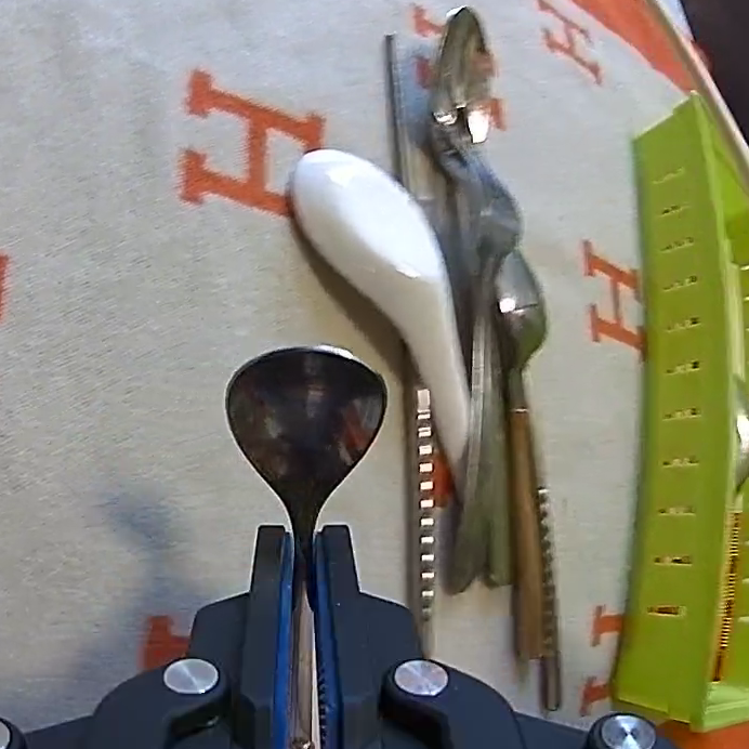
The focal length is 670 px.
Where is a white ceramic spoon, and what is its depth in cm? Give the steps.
Pixel: (355, 214)
Edges: (318, 150), (468, 393)
Apparent size = √((468 - 318)² + (393 - 150)²) = 286 px
Real size ≈ 8.6 cm
Distance = focal length × real size / apparent size = 670 × 8.6 / 286 = 20.1 cm
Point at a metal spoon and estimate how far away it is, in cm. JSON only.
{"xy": [301, 410], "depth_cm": 11.9}
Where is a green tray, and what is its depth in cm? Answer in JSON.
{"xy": [722, 562], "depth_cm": 20.5}
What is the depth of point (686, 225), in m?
0.26
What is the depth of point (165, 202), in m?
0.17
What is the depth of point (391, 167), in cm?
21.2
